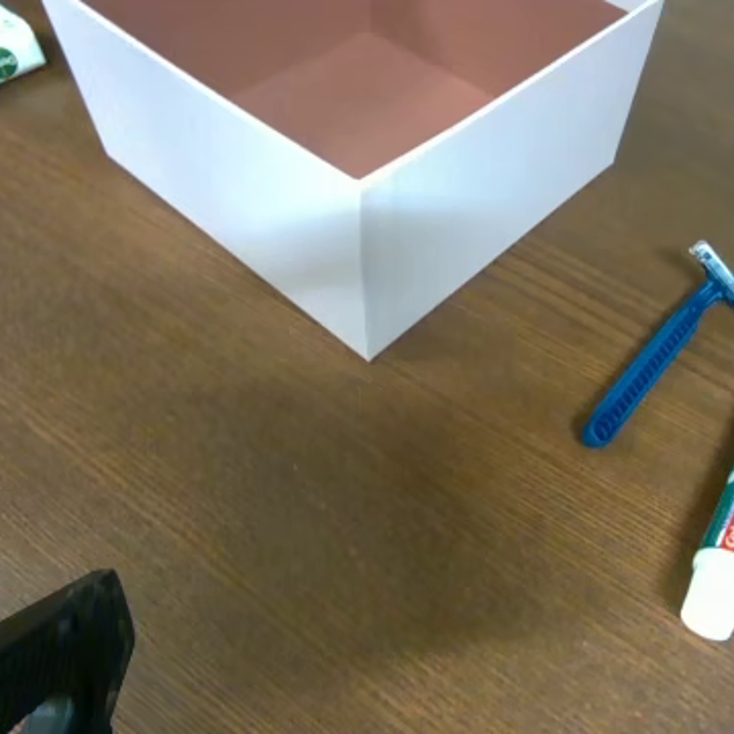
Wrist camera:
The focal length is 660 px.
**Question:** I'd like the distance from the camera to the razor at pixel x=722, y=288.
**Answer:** around 12.0 in

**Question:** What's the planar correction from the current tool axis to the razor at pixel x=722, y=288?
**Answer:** right by 5.0 in / down by 0.9 in

